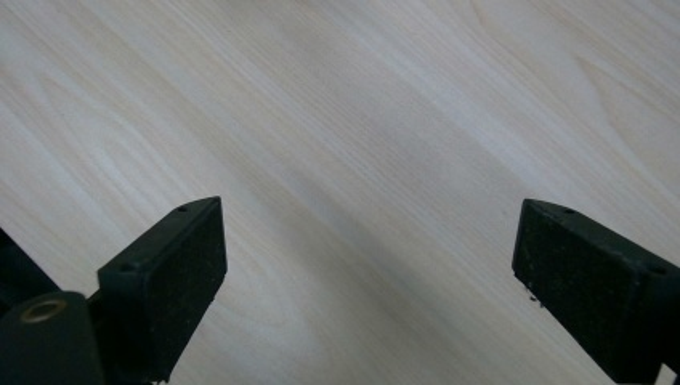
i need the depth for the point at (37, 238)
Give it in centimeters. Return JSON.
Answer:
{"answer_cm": 17.4}
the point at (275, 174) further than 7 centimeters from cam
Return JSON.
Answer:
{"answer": true}
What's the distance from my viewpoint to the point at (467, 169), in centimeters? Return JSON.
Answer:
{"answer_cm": 17.3}
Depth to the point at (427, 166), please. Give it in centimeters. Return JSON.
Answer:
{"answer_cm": 17.3}
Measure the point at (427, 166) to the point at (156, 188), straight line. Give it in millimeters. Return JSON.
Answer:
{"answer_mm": 136}
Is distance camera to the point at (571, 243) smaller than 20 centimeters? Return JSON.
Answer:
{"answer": true}
